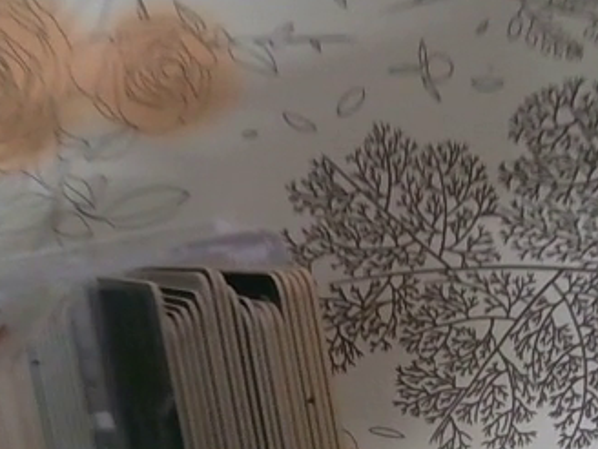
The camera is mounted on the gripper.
The spot at column 68, row 84 is at a depth of 17 cm.
From where the picture was taken, the spot at column 467, row 86 is about 16 cm away.
The camera sees the spot at column 101, row 236 at a depth of 17 cm.
The distance between the camera and the spot at column 62, row 185 comes out to 17 cm.
The segment joining the spot at column 298, row 8 and the spot at column 101, row 236 has a length of 7 cm.
Taking depth into account, the spot at column 467, row 86 and the spot at column 68, row 84 are 9 cm apart.
